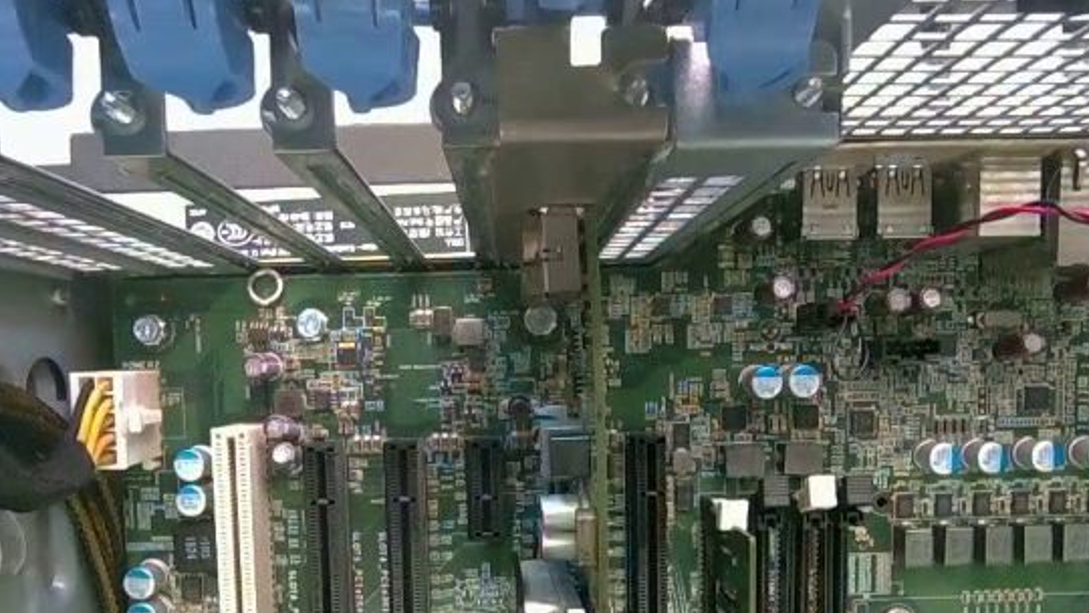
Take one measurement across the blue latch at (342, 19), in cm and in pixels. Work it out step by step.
Actual span ≈ 1.2 cm
Edge pixels: (297, 23), (412, 14)
Span in the image = √((412 - 297)² + (23 - 14)²) = 115 px
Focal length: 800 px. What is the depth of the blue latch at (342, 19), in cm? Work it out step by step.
Depth = focal length · actual span / span in the image = 800 · 1.2 / 115 = 8.3 cm
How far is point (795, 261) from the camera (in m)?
0.201
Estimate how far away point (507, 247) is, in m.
0.163
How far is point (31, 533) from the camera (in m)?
0.180
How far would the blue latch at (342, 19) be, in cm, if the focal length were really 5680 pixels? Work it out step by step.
Depth = focal length · actual span / span in the image = 5680 · 1.2 / 115 = 59.3 cm
